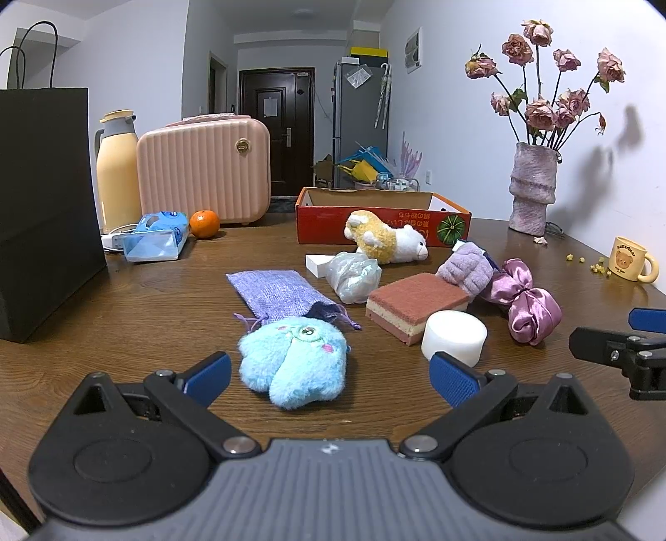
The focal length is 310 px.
The crumpled plastic bag at [354, 276] is the target; the vertical direction the yellow thermos needs to travel in the image is down.
the red-brown sponge is the destination; in depth from the camera, the yellow thermos goes closer
Measured along the camera's axes, the move that sends the pink satin scrunchie at [527, 304] to where the purple cloth pouch at [279, 293] is comes to 261 mm left, 12 mm up and 24 mm forward.
Going from the white foam cylinder at [454, 337] to the red-brown sponge at [416, 306] in camera left/right, up/down and forward/back terms: 22 mm left, 24 mm up and 49 mm forward.
The vertical direction in the picture that takes the yellow-white plush at [385, 241] to the white foam cylinder is down.
